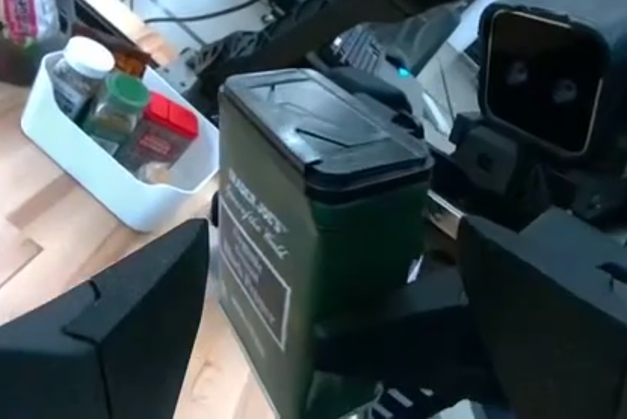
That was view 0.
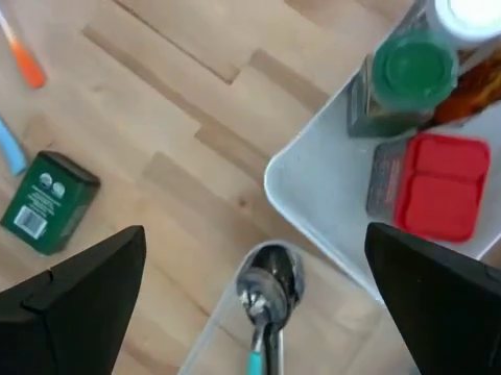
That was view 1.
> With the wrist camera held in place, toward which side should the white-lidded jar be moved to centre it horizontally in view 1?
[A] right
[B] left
B
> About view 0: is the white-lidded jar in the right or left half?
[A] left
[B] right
A
